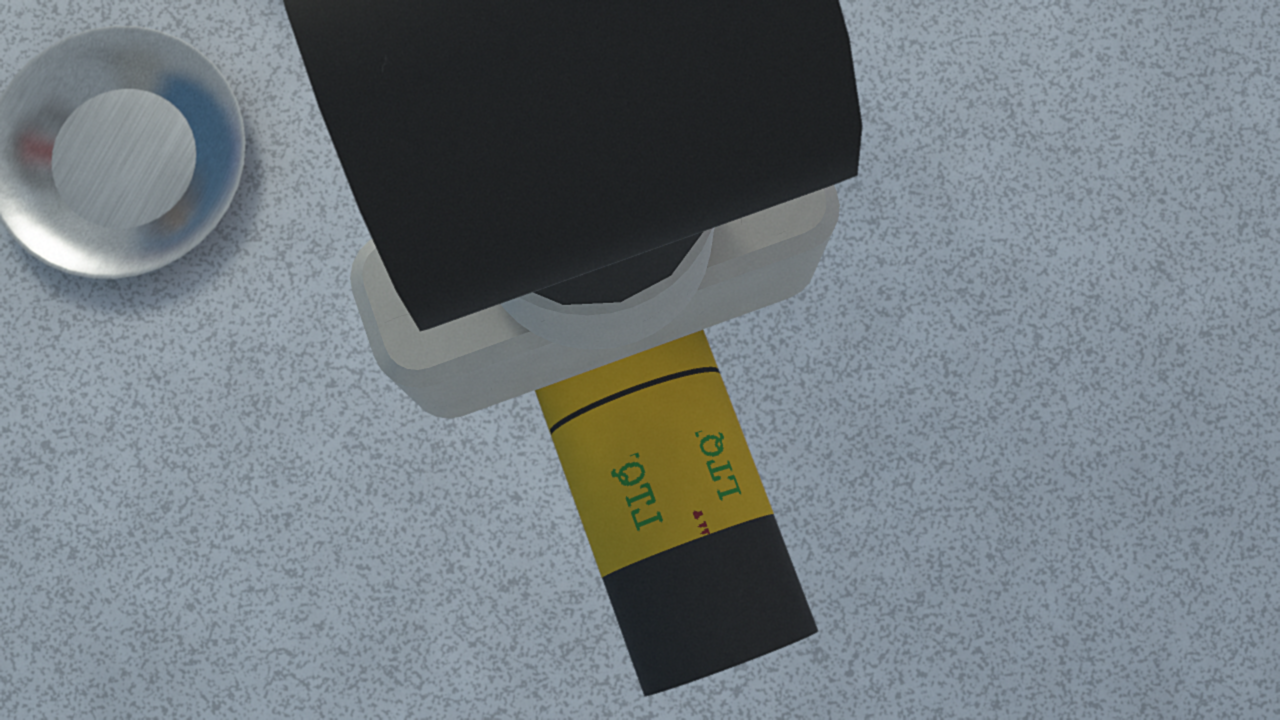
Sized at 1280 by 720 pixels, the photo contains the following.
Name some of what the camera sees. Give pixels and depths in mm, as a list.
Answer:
- plate (117, 152): 850 mm

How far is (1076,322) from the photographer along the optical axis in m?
0.83

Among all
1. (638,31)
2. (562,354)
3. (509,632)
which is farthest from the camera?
(509,632)

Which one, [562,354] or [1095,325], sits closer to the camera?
[562,354]

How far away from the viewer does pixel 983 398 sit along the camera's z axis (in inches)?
32.47

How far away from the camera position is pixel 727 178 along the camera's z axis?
23.1cm

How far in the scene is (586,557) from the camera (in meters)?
0.81

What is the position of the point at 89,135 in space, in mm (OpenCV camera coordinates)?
(-327, -133, 852)

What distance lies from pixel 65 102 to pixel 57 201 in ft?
0.20

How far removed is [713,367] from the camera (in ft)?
1.54

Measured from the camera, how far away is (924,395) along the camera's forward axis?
2.708 feet

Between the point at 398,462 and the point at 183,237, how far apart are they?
180 mm

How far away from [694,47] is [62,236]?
70.7 cm

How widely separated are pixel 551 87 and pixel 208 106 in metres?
0.68

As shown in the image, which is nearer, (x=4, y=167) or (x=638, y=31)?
(x=638, y=31)

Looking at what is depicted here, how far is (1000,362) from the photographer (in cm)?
82.8

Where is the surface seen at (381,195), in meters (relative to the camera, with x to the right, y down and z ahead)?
(-0.039, -0.025, 0.216)

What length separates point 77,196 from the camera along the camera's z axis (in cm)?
84.6
